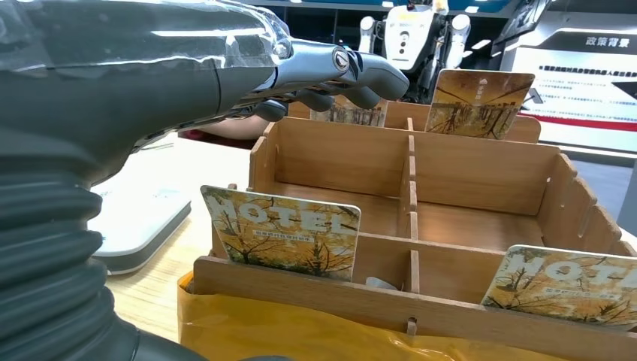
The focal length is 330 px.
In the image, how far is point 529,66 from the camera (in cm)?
284.7
